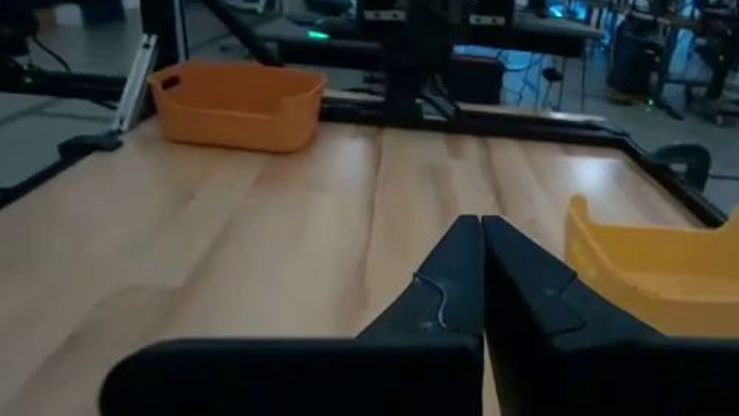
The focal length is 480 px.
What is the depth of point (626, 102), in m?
4.425
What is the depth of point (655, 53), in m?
4.516
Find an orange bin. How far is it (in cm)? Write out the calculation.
Pixel: (272, 120)
Edges: (153, 95), (319, 113)
Apparent size = √((319 − 153)² + (113 − 95)²) = 167 px
Actual size ≈ 19.8 cm
Depth = focal length × actual size / apparent size = 480 × 19.8 / 167 = 56.9 cm
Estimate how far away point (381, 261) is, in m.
0.422
